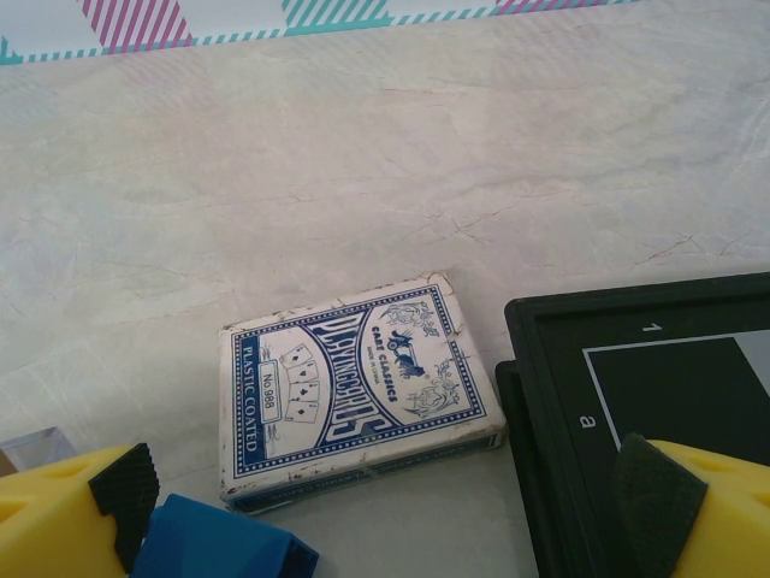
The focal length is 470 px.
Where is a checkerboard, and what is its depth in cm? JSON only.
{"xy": [650, 385], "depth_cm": 12.4}
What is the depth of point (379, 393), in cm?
15.6
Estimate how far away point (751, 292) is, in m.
0.136
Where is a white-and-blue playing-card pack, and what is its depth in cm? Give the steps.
Pixel: (355, 385)
Endpoints: (219, 425), (478, 354)
Apparent size = sqrt((478 - 219)**2 + (425 - 354)**2) = 269 px
Real size ~ 8.9 cm
Depth = focal length * real size / apparent size = 470 * 8.9 / 269 = 15.6 cm
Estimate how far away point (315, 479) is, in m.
0.143
